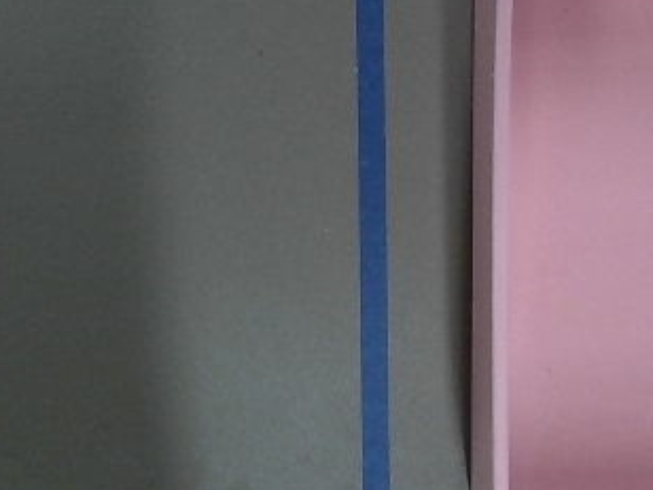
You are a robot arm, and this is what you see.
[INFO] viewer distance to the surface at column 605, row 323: 365mm.
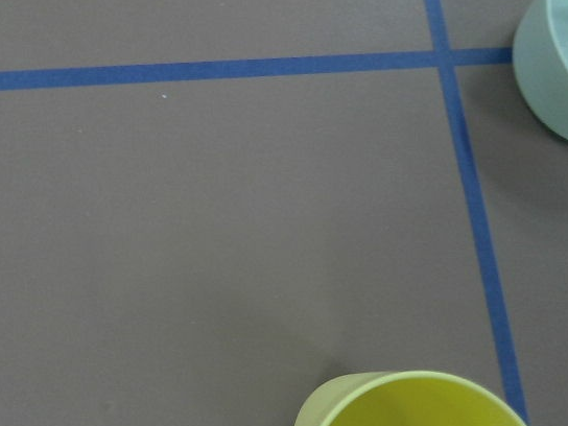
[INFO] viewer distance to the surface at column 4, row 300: 212mm.
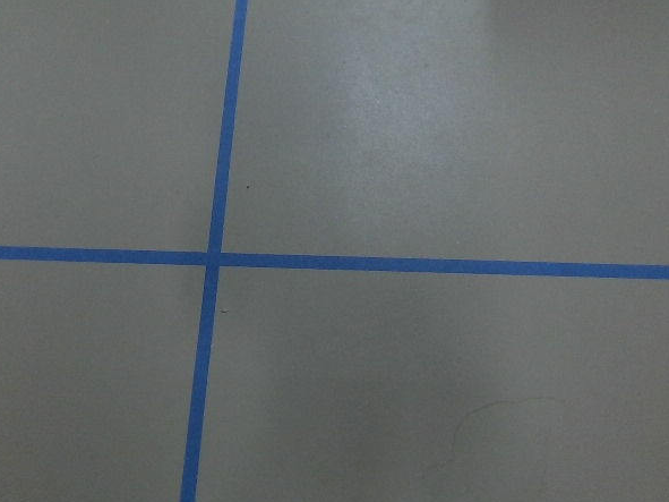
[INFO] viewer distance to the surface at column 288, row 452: 348mm.
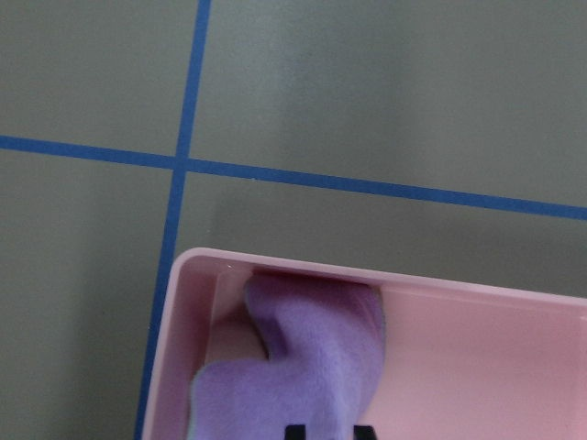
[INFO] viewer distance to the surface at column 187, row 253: 221mm.
